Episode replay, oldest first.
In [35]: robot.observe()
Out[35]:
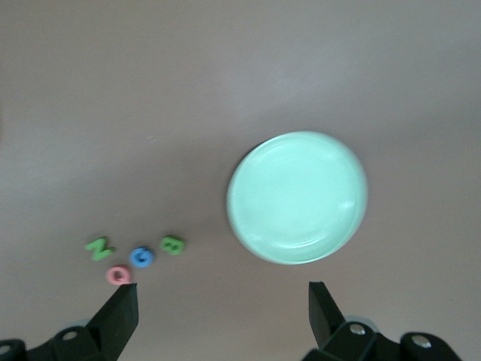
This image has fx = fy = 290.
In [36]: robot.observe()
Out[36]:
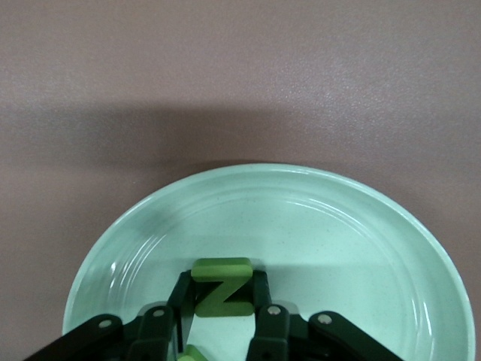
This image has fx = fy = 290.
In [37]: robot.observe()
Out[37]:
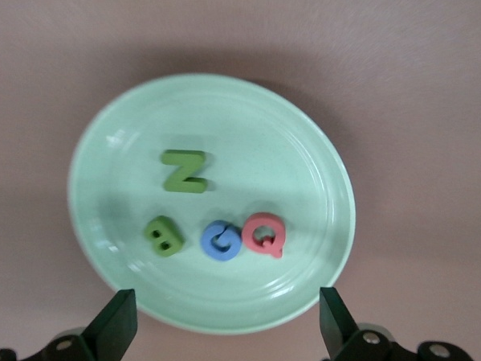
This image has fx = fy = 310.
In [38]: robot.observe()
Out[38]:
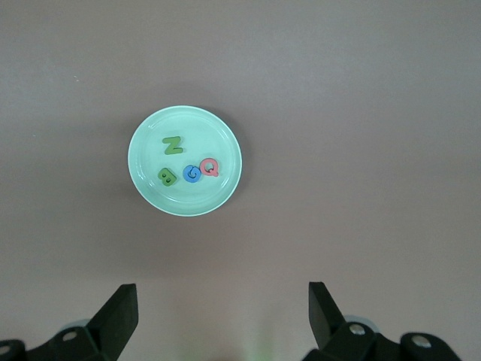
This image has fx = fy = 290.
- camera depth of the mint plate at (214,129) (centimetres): 51.3
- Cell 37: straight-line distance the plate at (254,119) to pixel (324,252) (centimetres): 10.8
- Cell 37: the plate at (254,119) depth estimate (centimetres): 20.6
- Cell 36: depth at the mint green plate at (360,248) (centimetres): 14.9
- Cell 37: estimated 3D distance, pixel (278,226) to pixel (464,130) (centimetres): 13.8
